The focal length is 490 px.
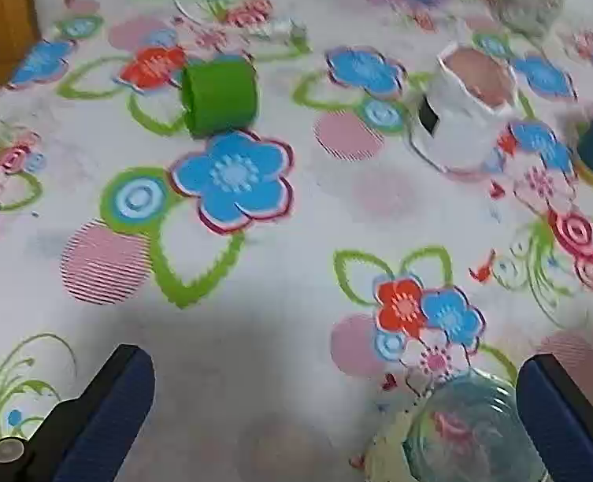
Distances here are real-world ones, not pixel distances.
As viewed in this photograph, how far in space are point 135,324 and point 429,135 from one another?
0.774 ft

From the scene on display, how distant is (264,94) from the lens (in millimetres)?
379

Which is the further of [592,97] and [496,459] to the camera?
[592,97]

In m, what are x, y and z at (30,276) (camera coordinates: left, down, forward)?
(0.160, 0.022, 0.260)

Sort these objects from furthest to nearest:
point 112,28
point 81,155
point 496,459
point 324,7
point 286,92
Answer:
point 324,7 > point 112,28 > point 286,92 > point 81,155 > point 496,459

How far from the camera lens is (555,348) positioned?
26.6 cm

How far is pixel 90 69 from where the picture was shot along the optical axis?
0.381m

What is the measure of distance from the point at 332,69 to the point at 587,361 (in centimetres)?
31.6

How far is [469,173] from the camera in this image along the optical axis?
35.0 cm

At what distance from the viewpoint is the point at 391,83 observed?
408mm

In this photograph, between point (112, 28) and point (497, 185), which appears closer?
point (497, 185)

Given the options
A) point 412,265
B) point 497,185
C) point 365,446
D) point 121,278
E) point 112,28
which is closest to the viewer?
point 365,446

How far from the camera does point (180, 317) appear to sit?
258 millimetres

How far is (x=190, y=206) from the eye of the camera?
0.304m

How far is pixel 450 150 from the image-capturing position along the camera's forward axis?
33.2 cm

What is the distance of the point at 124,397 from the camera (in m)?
0.099

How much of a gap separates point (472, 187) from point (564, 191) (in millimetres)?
88

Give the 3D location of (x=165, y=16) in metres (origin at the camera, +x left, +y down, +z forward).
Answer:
(0.137, -0.227, 0.444)

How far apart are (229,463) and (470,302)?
169mm

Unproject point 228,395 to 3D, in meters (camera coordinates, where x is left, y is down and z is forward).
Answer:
(0.035, 0.078, 0.235)

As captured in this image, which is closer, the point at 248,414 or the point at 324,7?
the point at 248,414

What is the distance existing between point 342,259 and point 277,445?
0.119 metres

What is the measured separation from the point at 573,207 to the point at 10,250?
0.410 metres
